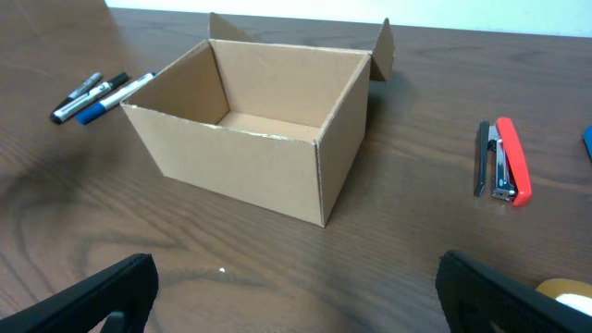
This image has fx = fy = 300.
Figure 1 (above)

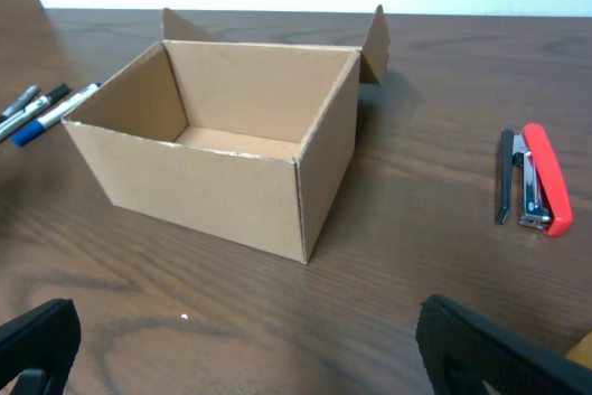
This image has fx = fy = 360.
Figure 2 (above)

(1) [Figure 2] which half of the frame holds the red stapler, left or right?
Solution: right
